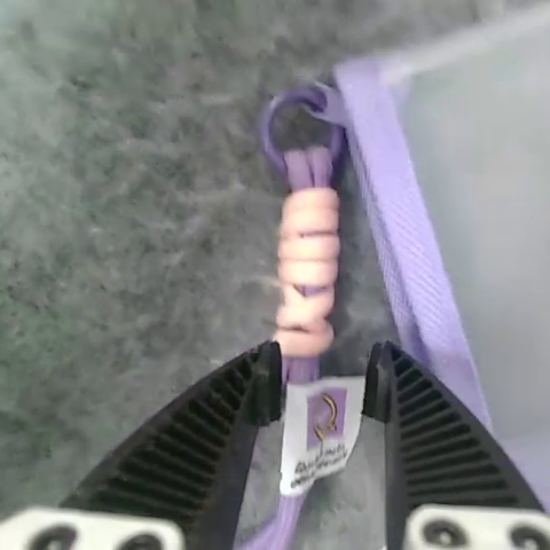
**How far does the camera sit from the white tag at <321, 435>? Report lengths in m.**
approx. 0.138 m

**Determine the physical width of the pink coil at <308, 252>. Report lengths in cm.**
approx. 1.5 cm

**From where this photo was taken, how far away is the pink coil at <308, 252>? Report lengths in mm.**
approx. 124 mm

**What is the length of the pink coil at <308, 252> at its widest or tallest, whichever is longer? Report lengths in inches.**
approx. 1.6 in

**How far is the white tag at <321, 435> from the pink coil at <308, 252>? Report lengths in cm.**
approx. 5.1 cm

